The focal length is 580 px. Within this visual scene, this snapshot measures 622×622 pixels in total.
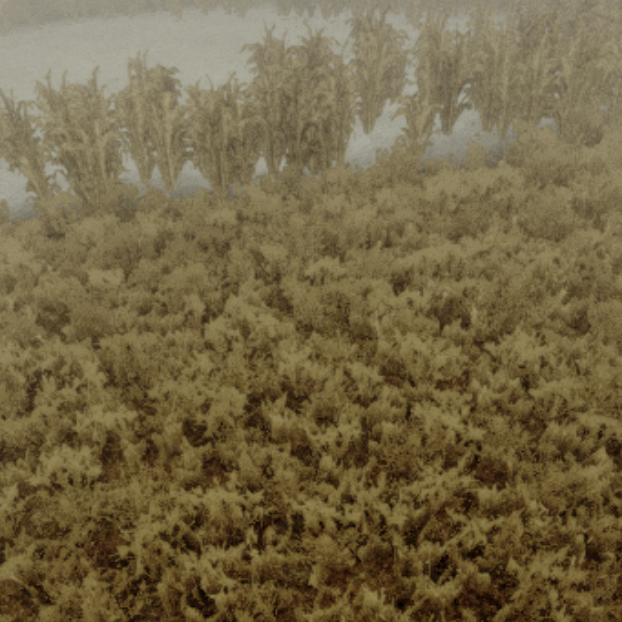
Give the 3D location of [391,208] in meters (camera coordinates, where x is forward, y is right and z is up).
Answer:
(9.33, 1.18, 1.51)

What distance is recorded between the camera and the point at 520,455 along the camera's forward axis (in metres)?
5.87

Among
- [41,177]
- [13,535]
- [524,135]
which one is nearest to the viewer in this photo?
[13,535]

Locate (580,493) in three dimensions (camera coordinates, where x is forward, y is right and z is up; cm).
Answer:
(525, 232, -162)

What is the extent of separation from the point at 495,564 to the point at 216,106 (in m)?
8.07

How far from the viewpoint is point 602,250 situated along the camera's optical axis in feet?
27.5

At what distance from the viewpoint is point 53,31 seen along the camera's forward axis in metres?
23.8

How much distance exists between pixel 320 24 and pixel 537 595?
2099 centimetres

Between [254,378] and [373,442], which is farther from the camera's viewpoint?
[254,378]

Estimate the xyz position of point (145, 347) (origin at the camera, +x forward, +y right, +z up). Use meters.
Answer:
(6.58, -1.94, -0.44)

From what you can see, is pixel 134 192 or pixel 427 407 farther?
pixel 134 192

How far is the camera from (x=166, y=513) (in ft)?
15.1

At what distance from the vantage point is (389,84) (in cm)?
1324

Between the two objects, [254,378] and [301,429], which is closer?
[301,429]

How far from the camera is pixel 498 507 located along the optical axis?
5.24 metres

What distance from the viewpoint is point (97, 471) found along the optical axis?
203 inches

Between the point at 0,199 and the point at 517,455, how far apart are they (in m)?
10.5

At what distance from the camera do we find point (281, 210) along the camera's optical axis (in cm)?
906

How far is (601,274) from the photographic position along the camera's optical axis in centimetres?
756

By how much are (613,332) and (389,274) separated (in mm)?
2625

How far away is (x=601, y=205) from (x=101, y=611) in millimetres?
8861

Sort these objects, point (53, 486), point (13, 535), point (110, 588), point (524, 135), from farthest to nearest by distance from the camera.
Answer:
point (524, 135) > point (53, 486) > point (13, 535) > point (110, 588)

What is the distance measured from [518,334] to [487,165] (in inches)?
215
